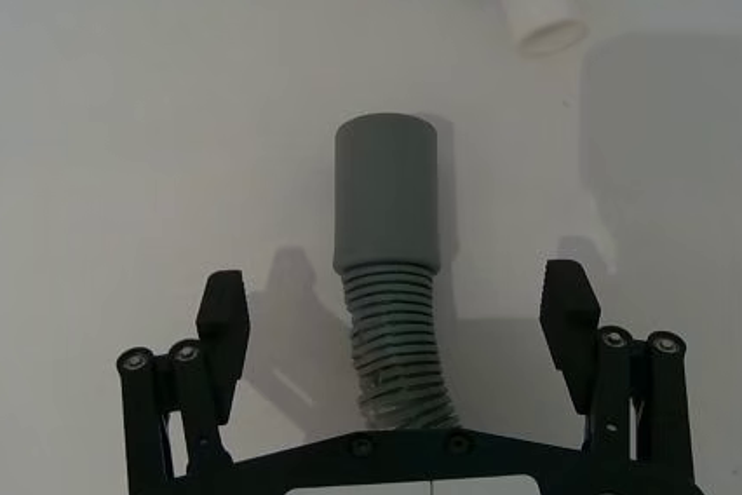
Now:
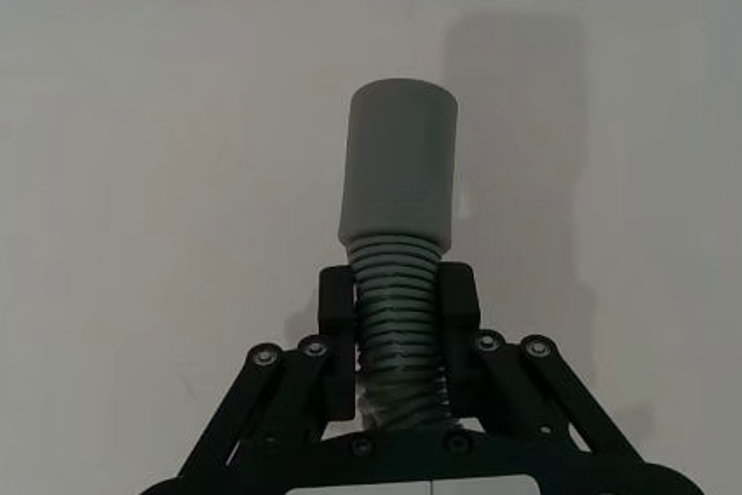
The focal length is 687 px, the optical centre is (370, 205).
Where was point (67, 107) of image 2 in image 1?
[184, 227]
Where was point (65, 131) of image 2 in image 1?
[183, 254]
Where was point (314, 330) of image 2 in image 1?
hidden
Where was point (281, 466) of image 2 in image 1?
on the gripper
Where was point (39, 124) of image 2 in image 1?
[157, 247]
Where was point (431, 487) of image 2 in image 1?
on the gripper
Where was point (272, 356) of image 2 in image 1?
on the gripper
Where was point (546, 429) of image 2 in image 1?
on the gripper
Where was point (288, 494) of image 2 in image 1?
on the gripper
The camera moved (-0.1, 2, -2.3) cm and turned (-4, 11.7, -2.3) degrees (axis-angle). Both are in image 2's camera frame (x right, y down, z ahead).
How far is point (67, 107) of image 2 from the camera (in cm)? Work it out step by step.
In image 1: (184, 227)
Lens distortion: small
Corrected for the turn = (184, 227) rotated by (4, -11.7, 2.3) degrees = (22, 168)
Disparity in y = 168 - 107 = 61 px
Pixels from centre = 168 - 205 = -37 px
Depth = (focal length · move down - pixels from centre · move ahead) / disparity = (687 · 2 - (-37) · (-2.3)) / 61 = (1374 - 85.1) / 61 = 1288.9 / 61 = 21.1 cm
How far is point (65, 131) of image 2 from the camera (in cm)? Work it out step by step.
In image 1: (183, 254)
Lens distortion: small
Corrected for the turn = (183, 254) rotated by (4, -11.7, 2.3) degrees = (21, 197)
Disparity in y = 197 - 131 = 66 px
Pixels from centre = 197 - 205 = -8 px
Depth = (focal length · move down - pixels from centre · move ahead) / disparity = (687 · 2 - (-8) · (-2.3)) / 66 = (1374 - 18.4) / 66 = 1355.6 / 66 = 20.5 cm
